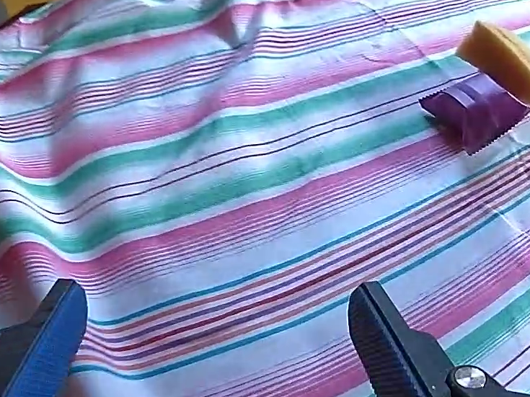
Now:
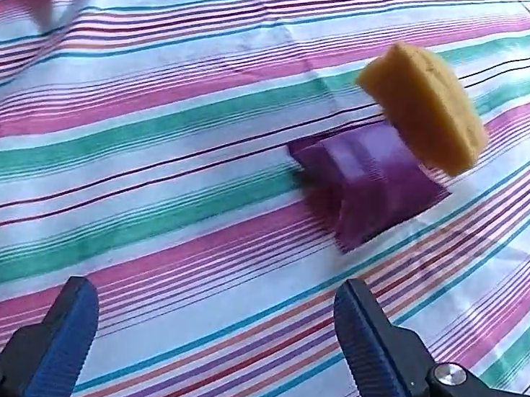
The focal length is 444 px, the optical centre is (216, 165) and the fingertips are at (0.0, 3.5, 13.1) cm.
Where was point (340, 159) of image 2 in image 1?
[457, 96]
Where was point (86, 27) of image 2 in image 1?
[266, 39]
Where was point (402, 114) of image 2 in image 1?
[490, 66]
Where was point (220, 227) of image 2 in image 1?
[387, 151]
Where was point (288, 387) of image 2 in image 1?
[452, 245]
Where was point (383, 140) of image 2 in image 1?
[483, 83]
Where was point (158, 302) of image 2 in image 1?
[357, 196]
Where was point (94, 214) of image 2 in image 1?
[303, 149]
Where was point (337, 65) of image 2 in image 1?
[441, 52]
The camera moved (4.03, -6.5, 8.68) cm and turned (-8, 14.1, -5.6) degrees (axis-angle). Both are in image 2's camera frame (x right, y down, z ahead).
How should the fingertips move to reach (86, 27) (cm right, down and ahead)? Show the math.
In image 1: (266, 39)
Lens distortion: too large to triangulate
Depth by eye ≈ 22.1 cm
Right of the camera ≈ -6.9 cm
Down from the camera ≈ -7.4 cm
From the fingertips = (right, down, depth) - fingertips = (-6.9, -7.4, 22.1) - (0.0, 3.5, 13.1) = (-6.9, -10.9, 9.0) cm
If I closed now, would that point be between the fingertips? no
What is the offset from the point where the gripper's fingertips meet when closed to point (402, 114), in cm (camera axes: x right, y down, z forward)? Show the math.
In image 1: (490, 66)
Lens distortion: too large to triangulate
Depth by eye ≈ 20.0 cm
Right of the camera ≈ 9.0 cm
Down from the camera ≈ -2.5 cm
From the fingertips = (right, down, depth) - fingertips = (9.0, -2.5, 20.0) - (0.0, 3.5, 13.1) = (9.0, -6.0, 6.9) cm
If I closed now, would that point be between the fingertips? no
